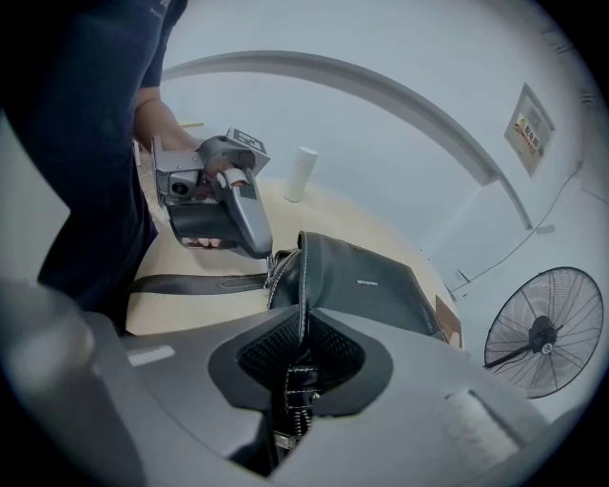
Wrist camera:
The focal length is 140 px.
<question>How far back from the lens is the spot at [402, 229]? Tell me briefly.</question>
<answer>Around 105.2 cm.</answer>
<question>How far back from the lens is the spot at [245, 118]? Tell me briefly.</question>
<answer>Around 97.3 cm.</answer>
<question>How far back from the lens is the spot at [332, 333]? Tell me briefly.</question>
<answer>Around 7.7 cm.</answer>
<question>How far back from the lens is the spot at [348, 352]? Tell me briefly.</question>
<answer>Around 6.5 cm.</answer>
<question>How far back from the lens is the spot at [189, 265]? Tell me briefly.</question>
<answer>Around 20.9 cm.</answer>
